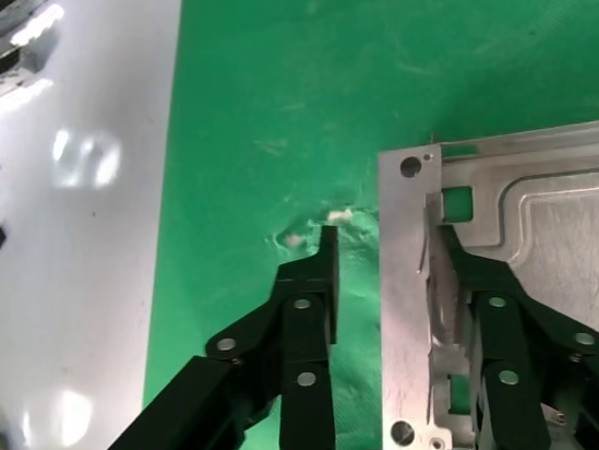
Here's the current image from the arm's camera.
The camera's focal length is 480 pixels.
Seen from the camera, which is farther off, the spot at pixel (407, 105) or the spot at pixel (565, 102)?
spot at pixel (407, 105)
What distance separates the spot at pixel (546, 19) from the camera, in millimeters? Number only.
202
How much depth separates the spot at pixel (467, 127) from the spot at pixel (304, 176), in millimeters? Number only.
44
Judge whether the spot at pixel (450, 23) lies more than 160mm away from the camera. (yes/no)
Yes.
What's the range from the camera to the spot at pixel (270, 228), in millimeters? Number only.
264
How far apart, point to point, are the spot at pixel (270, 228) and the spot at pixel (407, 105), in millimeters? Number only.
98
Give me the direct distance from the spot at pixel (304, 176) to the spot at pixel (546, 19). [millimeters] Number only.
138
Any idea how far the spot at pixel (467, 127) is from the spot at pixel (450, 23), in millimeters? Number only.
56
